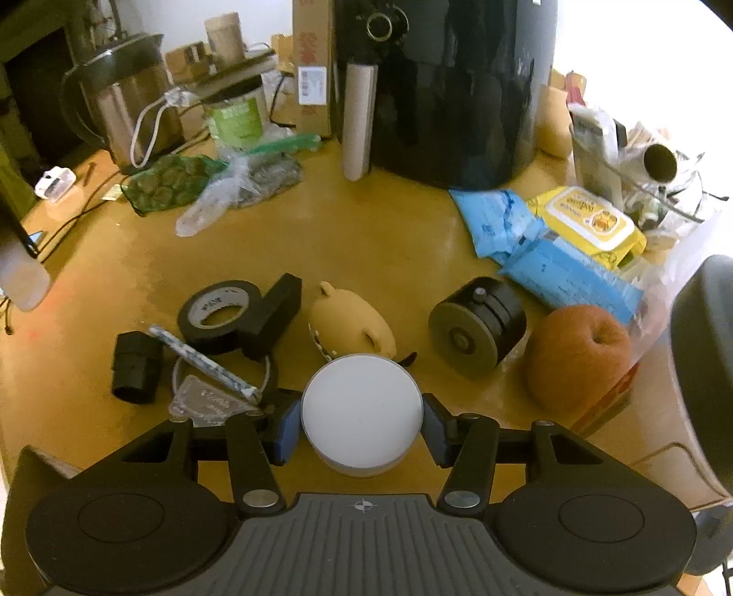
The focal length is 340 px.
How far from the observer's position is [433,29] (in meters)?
0.234

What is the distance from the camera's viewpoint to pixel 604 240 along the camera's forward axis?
266mm

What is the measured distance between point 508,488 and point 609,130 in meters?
0.324

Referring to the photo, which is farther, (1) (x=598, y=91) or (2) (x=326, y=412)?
(1) (x=598, y=91)

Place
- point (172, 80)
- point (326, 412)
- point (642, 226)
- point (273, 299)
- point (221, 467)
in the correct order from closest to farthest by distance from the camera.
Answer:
point (326, 412), point (221, 467), point (273, 299), point (642, 226), point (172, 80)

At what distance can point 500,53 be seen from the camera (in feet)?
0.786

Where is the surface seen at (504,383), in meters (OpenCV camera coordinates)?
(0.104, 0.048, 0.235)

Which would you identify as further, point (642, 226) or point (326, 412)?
point (642, 226)

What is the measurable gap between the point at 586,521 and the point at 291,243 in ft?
1.084

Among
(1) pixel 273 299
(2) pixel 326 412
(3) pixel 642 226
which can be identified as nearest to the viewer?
(2) pixel 326 412

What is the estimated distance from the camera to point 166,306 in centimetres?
29.4

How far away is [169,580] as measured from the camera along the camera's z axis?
0.033 metres

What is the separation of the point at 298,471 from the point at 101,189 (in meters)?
0.637

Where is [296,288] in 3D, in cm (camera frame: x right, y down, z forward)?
(-5.1, -2.3, 25.9)

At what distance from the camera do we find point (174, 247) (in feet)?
1.131

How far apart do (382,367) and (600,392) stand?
0.146 meters

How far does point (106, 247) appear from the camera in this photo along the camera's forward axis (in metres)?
0.362

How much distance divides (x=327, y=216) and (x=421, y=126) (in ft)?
0.476

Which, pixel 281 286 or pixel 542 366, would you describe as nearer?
pixel 542 366

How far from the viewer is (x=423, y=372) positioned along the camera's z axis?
0.244m

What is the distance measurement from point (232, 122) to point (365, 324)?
0.400 m

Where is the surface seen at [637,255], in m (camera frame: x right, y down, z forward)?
(0.278, -0.063, 0.262)

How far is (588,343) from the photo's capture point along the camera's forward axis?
0.177 meters
